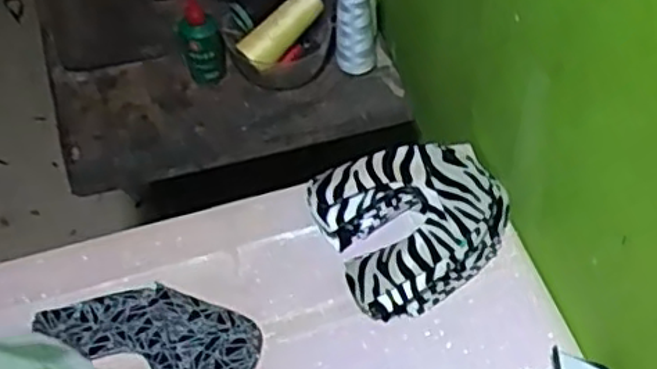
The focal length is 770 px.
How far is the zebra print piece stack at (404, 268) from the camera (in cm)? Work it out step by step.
Endpoints: (344, 274), (507, 195)
Actual span ≈ 18.3 cm
Apparent span = sqrt((507 - 344)^2 + (274 - 195)^2) = 181 px
Distance from the camera = focal length * actual span / apparent span = 770 * 18.3 / 181 = 77.9 cm
